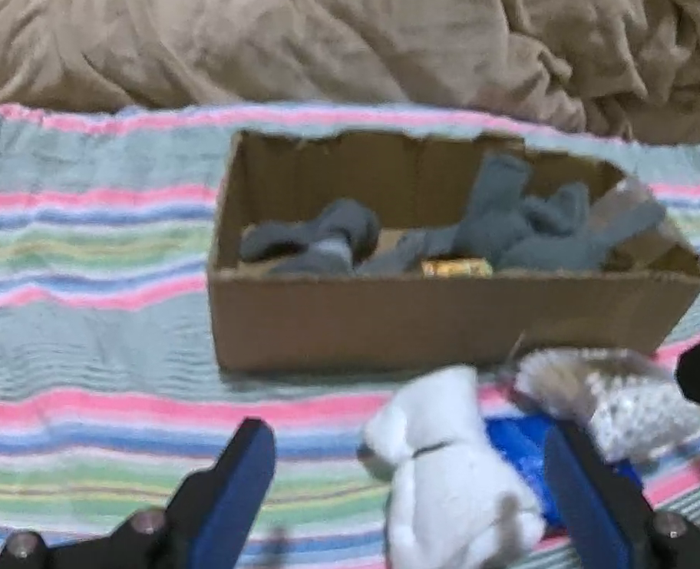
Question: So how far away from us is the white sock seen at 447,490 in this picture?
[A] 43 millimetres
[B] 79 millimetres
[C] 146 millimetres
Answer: C

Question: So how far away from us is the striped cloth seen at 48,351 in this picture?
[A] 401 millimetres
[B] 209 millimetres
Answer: B

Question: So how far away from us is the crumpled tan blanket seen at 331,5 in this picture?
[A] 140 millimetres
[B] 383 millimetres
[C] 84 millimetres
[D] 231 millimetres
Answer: B

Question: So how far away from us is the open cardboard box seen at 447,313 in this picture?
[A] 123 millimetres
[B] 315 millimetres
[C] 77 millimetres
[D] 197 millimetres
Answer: D

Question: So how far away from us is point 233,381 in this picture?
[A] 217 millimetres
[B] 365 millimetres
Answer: A

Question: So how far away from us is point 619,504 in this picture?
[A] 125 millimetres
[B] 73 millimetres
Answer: B

